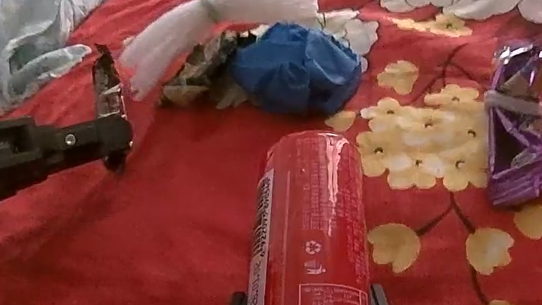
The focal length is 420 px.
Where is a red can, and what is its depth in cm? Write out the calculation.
Pixel: (313, 276)
Endpoints: (247, 294), (368, 297)
Size in the image = sqrt((368 - 247)^2 + (297 - 294)^2) = 121 px
True size: about 3.0 cm
Distance from the camera = focal length * true size / size in the image = 420 * 3.0 / 121 = 10.4 cm
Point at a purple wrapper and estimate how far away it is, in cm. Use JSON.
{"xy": [525, 126], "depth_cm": 14.0}
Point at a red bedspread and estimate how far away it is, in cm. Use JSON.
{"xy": [97, 262], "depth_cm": 18.1}
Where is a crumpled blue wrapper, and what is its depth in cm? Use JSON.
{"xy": [295, 71], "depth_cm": 18.7}
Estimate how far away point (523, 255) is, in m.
0.12
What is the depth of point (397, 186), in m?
0.16
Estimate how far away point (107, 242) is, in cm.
18.8
